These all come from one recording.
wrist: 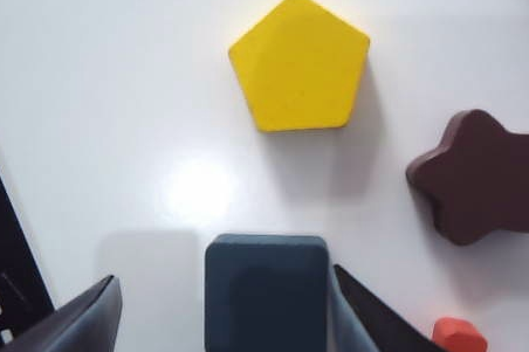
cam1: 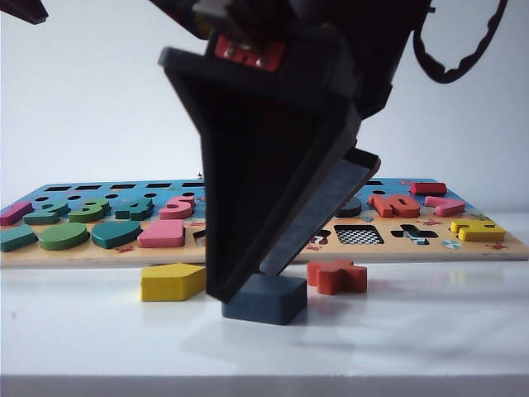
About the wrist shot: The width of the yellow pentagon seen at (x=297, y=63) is 3.3 cm.
